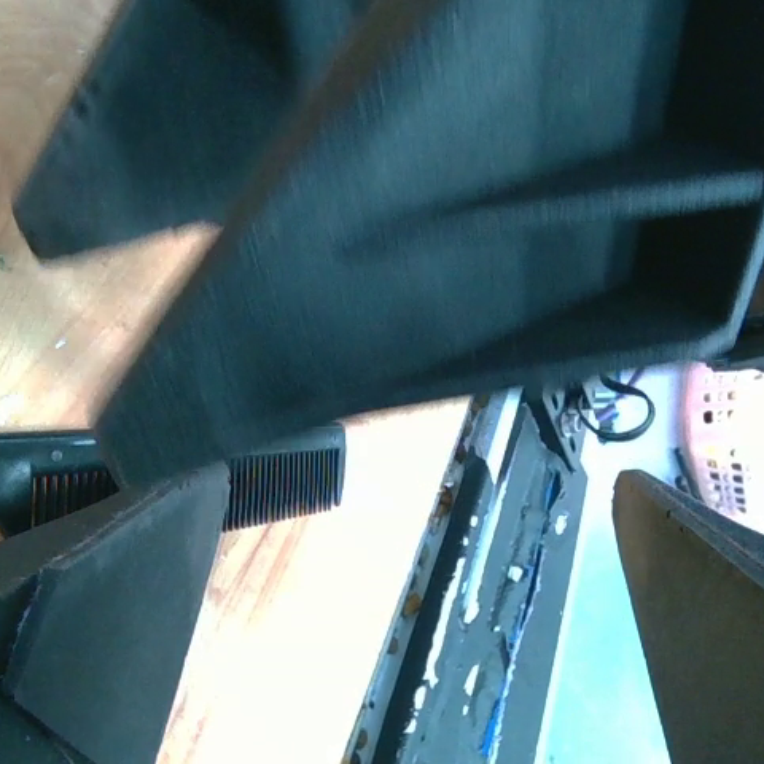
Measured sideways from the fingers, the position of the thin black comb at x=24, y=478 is 0.067 metres left.
